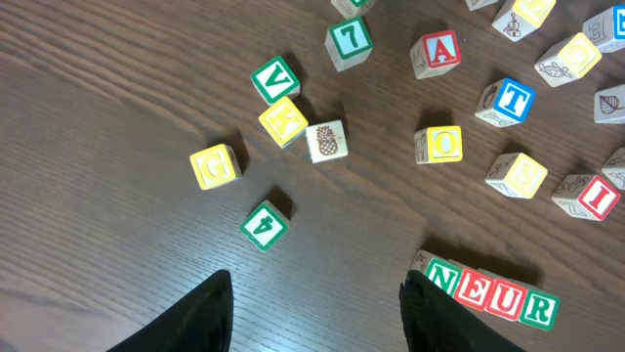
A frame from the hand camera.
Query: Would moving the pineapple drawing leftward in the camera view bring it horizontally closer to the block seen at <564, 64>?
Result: No
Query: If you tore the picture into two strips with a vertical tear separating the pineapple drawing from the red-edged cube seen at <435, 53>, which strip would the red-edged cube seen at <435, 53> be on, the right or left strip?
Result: Right
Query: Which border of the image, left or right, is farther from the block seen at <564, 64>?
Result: Left
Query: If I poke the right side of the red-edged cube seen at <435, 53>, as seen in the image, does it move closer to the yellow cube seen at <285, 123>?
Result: Yes
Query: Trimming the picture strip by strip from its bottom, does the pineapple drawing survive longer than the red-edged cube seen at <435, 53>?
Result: No
